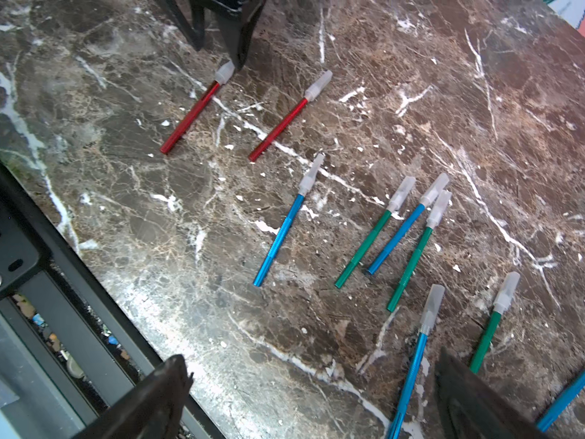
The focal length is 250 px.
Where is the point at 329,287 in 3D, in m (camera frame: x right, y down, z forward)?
(0.038, 0.063, 0.238)

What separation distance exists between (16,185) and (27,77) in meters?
0.110

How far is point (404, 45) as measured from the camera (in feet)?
1.083

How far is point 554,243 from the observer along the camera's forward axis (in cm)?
26.9

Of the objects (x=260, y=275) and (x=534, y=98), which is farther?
(x=534, y=98)

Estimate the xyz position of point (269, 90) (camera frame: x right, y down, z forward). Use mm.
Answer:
(-26, -139, 292)

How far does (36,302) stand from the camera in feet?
0.707

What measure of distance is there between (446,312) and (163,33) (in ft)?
1.394

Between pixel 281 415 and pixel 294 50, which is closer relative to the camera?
pixel 281 415

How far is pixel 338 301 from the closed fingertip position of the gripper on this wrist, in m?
0.147

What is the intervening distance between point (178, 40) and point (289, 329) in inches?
12.76

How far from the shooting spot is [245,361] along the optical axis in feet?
0.706

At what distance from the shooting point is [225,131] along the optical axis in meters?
0.274

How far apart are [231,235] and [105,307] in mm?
117

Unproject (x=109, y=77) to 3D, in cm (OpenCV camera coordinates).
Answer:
(-19.3, -14.1, 27.9)

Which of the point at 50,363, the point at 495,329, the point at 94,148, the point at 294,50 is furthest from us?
the point at 294,50

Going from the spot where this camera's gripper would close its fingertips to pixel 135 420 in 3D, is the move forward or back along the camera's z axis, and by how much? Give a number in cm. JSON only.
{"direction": "back", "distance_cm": 2.5}

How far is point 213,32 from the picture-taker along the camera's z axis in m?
0.307

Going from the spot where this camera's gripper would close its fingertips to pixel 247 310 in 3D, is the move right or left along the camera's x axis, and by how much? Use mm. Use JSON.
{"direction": "left", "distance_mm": 47}

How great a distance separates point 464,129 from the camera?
30.2cm

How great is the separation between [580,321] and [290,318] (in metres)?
0.321

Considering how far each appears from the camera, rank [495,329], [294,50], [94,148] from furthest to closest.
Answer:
[294,50], [94,148], [495,329]

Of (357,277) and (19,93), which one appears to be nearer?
(357,277)

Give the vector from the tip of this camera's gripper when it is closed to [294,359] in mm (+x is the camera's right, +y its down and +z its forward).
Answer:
(-4, 65, 125)

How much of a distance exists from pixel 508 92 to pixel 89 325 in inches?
21.34

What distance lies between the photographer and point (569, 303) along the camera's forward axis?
0.252m

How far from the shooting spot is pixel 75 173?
248 millimetres
